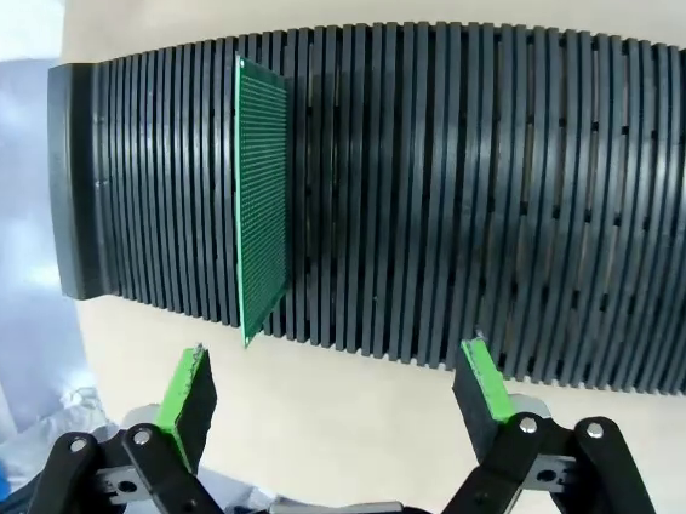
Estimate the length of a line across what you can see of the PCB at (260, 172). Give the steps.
Real span ~ 12.3 cm
Endpoints: (259, 331), (261, 66)
Apparent span = sqrt((261 - 259)**2 + (331 - 66)**2) = 265 px
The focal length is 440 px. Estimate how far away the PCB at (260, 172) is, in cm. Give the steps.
Distance = focal length * real span / apparent span = 440 * 12.3 / 265 = 20.4 cm
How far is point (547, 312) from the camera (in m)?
0.200
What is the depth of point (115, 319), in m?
0.346
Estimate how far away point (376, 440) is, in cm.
26.7
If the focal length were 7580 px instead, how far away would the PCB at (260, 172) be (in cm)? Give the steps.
Distance = focal length * real span / apparent span = 7580 * 12.3 / 265 = 351.8 cm
